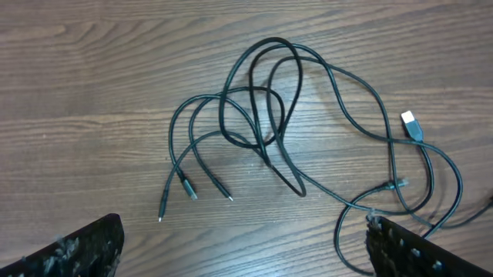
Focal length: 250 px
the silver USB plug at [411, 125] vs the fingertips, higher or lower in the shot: higher
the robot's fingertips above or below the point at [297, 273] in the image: above
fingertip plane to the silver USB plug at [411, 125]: 0.237 m
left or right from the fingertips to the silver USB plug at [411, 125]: right
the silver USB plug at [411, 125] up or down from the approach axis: down
